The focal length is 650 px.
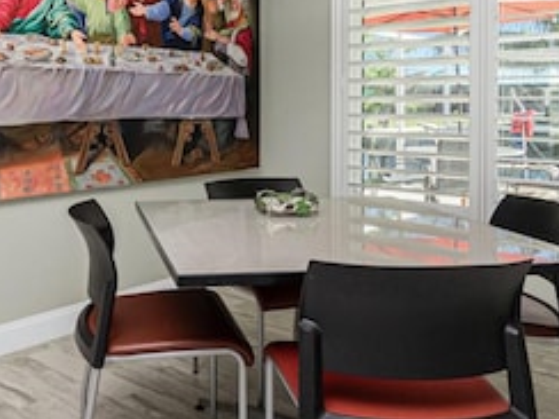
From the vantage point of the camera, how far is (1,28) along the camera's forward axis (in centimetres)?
271

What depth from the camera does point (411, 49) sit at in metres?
3.88

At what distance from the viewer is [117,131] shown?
3.41 metres

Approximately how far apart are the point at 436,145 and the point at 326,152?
68 cm

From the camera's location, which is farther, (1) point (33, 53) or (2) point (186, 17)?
(2) point (186, 17)

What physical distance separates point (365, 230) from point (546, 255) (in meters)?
0.54

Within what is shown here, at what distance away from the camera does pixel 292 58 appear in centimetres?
433

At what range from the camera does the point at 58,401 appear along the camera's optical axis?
2.60 meters

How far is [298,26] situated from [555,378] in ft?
7.81

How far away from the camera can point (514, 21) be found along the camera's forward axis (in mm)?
3583

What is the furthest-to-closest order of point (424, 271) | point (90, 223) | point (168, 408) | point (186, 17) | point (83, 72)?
point (186, 17), point (83, 72), point (168, 408), point (90, 223), point (424, 271)

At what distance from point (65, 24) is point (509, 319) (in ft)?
7.71

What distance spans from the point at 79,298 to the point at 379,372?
2.16 m

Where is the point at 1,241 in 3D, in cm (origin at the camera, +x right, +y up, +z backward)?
(-131, -16, -292)

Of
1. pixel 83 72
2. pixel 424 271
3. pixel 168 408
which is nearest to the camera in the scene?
pixel 424 271

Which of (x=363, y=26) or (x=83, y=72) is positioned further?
(x=363, y=26)

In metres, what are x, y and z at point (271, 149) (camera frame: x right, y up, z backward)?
(-0.08, 0.42, -4.51)

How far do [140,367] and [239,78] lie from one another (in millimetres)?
2001

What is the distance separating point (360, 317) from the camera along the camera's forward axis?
5.04 feet

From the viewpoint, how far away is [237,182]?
3.14m

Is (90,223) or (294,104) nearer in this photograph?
(90,223)

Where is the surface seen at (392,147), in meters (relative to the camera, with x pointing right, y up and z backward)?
(0.63, 0.39, -4.05)

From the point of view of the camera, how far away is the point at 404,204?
9.67ft
